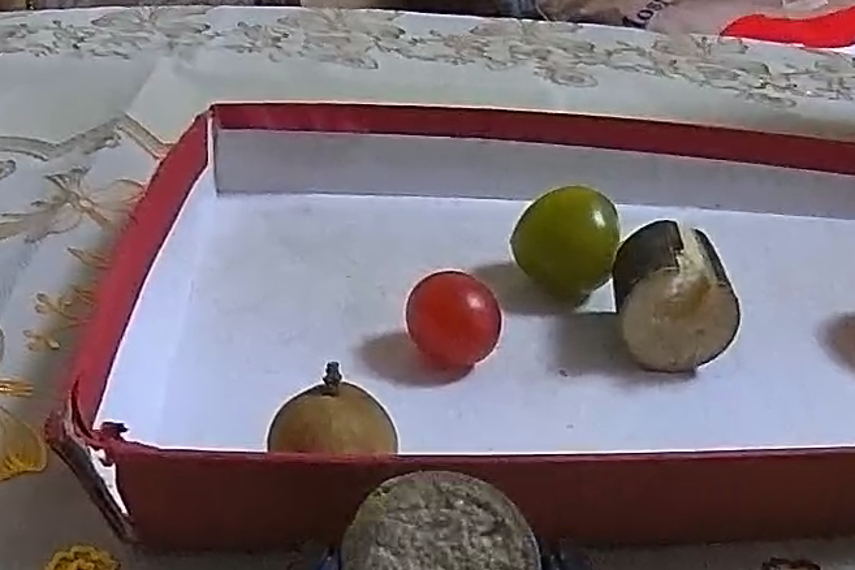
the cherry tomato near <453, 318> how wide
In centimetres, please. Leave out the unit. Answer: 2.5
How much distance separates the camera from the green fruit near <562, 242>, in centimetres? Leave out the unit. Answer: 29.7
